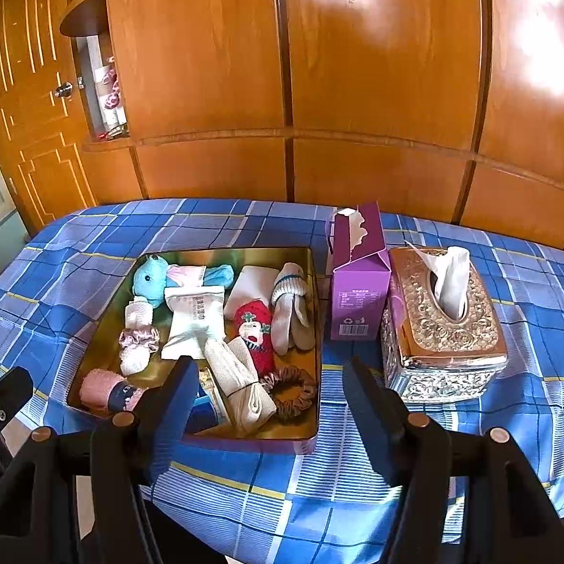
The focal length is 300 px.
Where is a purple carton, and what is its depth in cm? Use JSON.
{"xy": [358, 272], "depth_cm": 27.8}
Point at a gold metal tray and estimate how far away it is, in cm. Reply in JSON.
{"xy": [315, 310], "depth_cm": 35.3}
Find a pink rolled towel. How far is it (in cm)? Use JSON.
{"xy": [103, 391], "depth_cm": 27.4}
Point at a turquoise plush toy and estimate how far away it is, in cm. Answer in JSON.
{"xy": [149, 279], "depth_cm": 39.8}
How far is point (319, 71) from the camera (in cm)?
43.2
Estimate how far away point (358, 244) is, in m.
0.281
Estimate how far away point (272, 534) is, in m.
0.201
